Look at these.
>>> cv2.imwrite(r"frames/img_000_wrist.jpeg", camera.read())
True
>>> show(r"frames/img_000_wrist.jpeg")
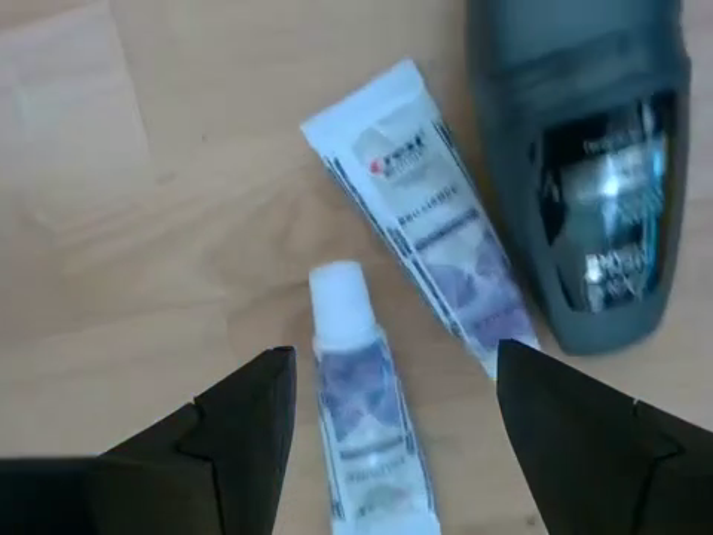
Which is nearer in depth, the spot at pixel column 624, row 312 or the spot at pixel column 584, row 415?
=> spot at pixel column 584, row 415
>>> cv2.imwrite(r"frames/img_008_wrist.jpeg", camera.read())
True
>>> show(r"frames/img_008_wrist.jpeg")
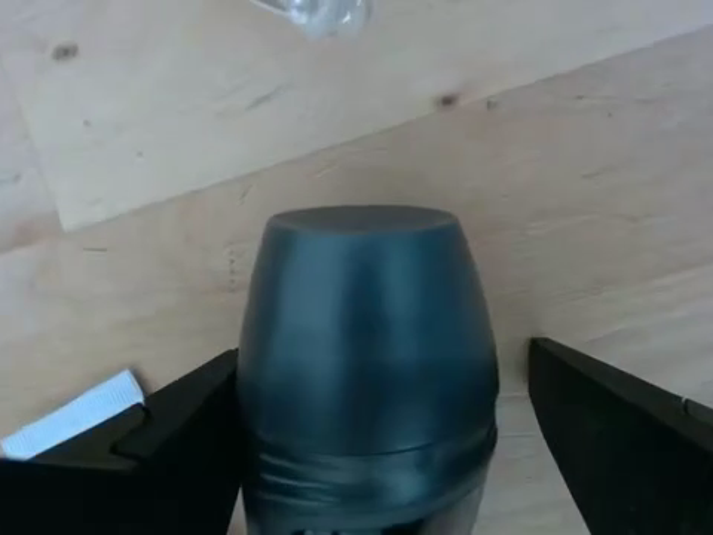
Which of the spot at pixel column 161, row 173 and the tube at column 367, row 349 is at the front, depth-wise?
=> tube at column 367, row 349
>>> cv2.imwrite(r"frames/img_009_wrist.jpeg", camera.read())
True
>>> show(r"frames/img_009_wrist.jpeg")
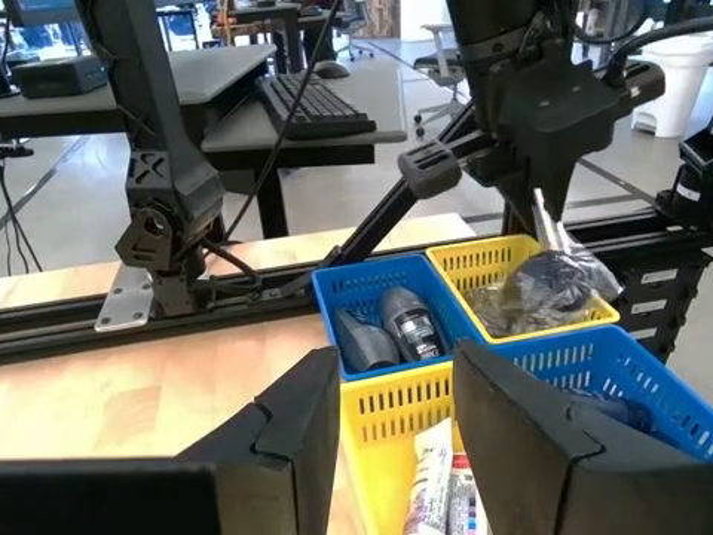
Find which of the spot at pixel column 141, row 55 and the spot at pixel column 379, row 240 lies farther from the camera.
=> spot at pixel column 379, row 240
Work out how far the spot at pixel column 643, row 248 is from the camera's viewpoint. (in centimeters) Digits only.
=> 54.9
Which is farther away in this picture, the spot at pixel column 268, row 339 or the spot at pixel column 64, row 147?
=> spot at pixel column 64, row 147
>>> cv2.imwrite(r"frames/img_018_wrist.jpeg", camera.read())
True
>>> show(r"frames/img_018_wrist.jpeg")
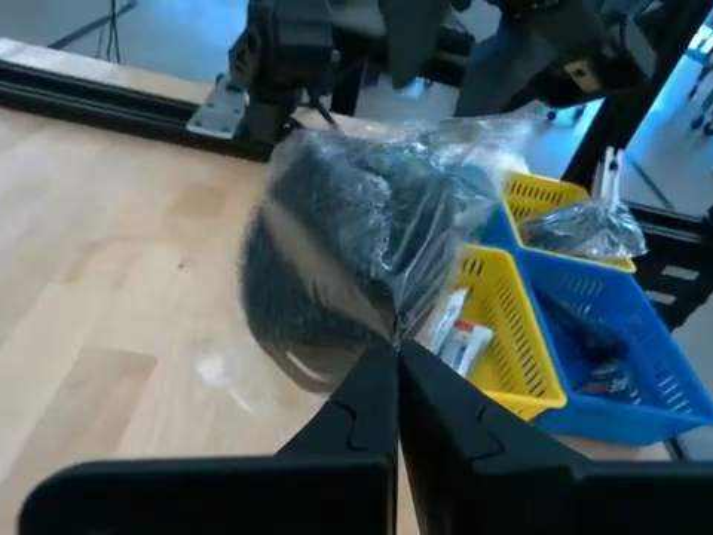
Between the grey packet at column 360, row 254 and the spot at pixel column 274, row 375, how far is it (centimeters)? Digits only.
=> 22.9
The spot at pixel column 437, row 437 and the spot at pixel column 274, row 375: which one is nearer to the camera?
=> spot at pixel column 437, row 437
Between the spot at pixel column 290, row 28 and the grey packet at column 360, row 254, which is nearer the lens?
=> grey packet at column 360, row 254
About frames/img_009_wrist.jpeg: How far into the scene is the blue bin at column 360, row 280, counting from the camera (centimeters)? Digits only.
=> 46.7
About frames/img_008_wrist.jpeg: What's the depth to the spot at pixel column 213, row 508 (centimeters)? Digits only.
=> 7.9
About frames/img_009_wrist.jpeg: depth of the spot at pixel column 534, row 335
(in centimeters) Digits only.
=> 35.9
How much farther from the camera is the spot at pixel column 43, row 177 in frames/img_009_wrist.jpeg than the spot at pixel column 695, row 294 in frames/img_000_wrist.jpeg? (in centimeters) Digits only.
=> 317.2
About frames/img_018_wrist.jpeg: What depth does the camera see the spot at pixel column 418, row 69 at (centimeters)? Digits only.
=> 18.3
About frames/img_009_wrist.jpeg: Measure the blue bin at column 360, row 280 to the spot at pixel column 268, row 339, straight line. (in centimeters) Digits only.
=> 10.7
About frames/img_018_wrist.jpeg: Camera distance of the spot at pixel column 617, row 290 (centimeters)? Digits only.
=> 42.3
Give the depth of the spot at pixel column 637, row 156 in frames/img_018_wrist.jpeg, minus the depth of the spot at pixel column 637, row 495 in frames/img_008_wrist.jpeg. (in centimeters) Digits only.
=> 318.8
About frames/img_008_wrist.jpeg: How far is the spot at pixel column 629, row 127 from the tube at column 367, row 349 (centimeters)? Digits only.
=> 5.9
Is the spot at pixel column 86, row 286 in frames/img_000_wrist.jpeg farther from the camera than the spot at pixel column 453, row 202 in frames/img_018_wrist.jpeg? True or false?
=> True.
